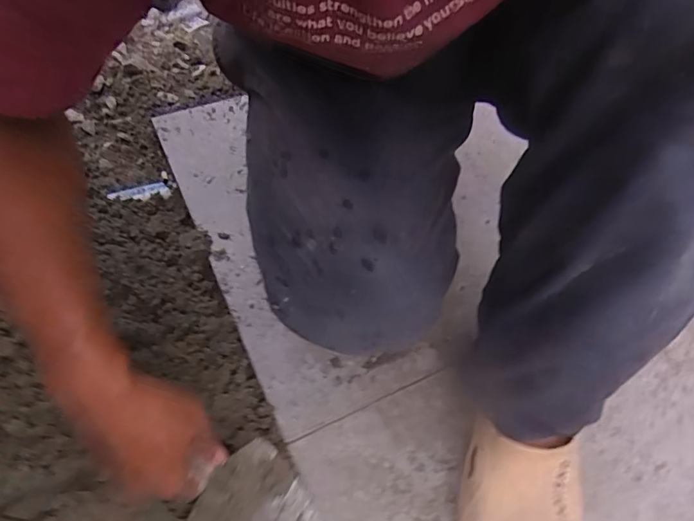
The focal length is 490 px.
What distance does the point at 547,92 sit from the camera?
27.6cm

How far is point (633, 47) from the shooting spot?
0.750 ft

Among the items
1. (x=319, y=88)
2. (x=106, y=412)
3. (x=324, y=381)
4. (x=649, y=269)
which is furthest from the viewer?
(x=324, y=381)

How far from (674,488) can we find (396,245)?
40.0 cm

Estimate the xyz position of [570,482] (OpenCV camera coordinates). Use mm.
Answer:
(201, 199, 442)

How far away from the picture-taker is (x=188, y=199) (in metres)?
0.719

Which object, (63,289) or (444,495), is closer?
(63,289)

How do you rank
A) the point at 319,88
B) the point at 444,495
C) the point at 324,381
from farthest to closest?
1. the point at 324,381
2. the point at 444,495
3. the point at 319,88

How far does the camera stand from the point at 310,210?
0.376m

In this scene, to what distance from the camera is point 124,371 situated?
332mm

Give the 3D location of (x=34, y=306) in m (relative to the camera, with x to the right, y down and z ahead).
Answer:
(-0.202, 0.030, 0.318)

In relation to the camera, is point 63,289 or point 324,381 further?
point 324,381

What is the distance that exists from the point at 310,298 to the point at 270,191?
0.326 feet

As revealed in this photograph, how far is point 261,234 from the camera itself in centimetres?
42.6

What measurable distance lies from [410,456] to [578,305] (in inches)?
10.60

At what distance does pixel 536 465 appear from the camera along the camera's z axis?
43.0 cm

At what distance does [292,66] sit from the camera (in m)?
0.385

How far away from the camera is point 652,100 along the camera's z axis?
0.765ft

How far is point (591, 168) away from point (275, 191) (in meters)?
0.235

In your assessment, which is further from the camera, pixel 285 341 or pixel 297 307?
pixel 285 341

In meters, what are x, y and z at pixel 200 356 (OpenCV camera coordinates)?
(-0.167, 0.109, 0.559)

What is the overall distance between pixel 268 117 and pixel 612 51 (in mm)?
266

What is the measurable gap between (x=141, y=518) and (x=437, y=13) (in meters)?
0.494
